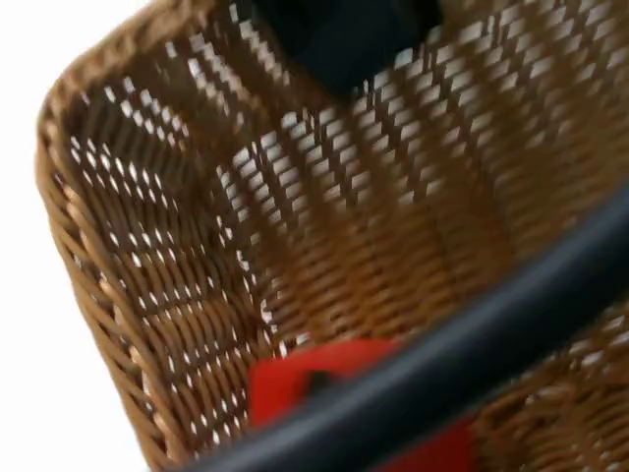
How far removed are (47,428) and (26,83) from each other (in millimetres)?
199

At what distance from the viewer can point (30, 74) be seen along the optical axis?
357 millimetres

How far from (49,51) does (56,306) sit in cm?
15.5

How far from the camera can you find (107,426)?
0.300 metres

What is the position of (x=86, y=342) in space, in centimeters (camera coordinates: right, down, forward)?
(-11.8, 4.7, 31.4)

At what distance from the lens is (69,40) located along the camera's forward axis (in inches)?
14.20

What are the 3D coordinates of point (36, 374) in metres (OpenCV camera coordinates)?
(-0.142, 0.062, 0.310)

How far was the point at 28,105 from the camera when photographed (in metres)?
0.352

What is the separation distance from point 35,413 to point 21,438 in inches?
0.53

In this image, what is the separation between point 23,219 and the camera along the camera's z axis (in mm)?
333

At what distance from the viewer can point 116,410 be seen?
303 millimetres

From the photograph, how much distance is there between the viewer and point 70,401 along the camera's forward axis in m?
0.305

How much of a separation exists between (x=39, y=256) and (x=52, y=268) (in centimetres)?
1.1

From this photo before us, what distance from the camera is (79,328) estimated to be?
315 mm

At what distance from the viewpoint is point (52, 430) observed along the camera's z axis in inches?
11.89

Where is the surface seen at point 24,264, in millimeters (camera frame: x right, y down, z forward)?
(-156, 6, 327)
